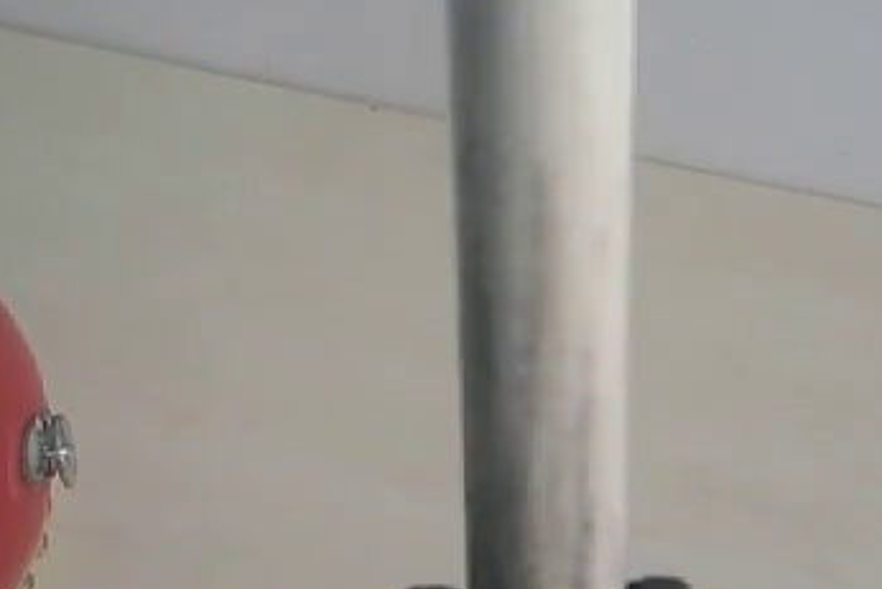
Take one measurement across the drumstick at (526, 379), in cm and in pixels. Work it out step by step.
Actual size ≈ 1.2 cm
Edges: (465, 379), (623, 379)
Apparent size = 623 − 465 = 158 px
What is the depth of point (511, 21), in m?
0.09
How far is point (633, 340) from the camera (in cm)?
43.6
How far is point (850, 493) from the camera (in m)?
0.39
